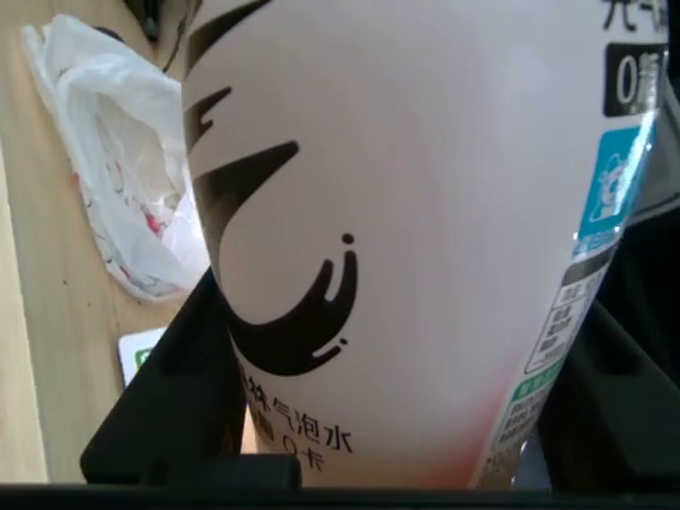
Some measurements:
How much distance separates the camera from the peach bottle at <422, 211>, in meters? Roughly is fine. 0.05 meters
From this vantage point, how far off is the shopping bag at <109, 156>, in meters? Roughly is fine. 0.51 meters
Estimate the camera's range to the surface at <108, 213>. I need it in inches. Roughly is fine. 16 inches
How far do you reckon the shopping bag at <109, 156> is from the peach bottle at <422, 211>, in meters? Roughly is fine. 0.53 meters
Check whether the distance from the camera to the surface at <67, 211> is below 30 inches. yes
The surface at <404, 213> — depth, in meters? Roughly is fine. 0.05 meters
